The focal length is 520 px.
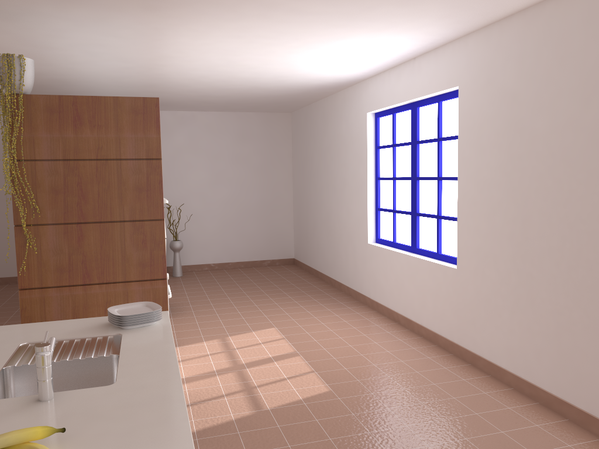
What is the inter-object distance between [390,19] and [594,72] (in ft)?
4.25

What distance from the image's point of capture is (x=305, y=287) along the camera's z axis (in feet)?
22.4

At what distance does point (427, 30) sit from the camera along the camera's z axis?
3739 millimetres

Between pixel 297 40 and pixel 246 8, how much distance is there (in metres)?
0.84

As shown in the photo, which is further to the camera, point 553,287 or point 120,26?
point 120,26

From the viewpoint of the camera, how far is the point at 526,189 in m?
3.35

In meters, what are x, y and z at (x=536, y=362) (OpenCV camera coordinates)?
(1.52, 0.89, 3.34)

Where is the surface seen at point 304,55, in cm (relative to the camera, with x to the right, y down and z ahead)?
(4, -145, 445)

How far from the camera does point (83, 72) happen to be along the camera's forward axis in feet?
16.3

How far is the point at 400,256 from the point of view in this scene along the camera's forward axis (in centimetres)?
504

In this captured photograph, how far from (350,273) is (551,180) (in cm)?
341

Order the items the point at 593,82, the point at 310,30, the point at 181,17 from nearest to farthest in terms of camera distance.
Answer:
the point at 593,82, the point at 181,17, the point at 310,30

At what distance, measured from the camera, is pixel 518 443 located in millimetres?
2825

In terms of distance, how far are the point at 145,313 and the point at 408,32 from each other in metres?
2.73

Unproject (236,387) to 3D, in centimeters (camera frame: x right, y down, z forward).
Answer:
(-44, 115, 365)

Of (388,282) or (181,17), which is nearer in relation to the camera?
(181,17)

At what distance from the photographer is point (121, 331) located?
230 cm

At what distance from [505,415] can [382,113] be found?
335 cm

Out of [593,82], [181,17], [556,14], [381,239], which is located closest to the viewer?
[593,82]

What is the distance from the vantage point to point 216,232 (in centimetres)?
828

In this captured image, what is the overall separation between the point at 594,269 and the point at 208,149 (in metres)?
6.25

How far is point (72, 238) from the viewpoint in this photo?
3298mm
